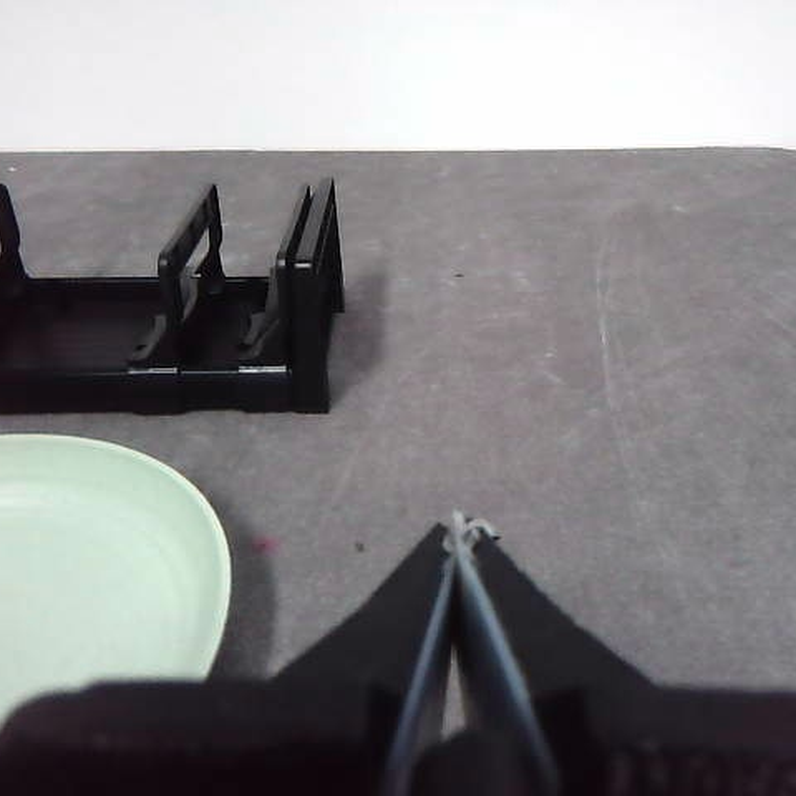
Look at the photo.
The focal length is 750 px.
Query: Along the gripper's pointing direction, how far is the fingertip plane from the pale green plate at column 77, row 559? Round it.
Result: 5 in
Query: What is the lateral distance, with direction, from the gripper tips to the pale green plate? Round it.
Result: Left: 6 in
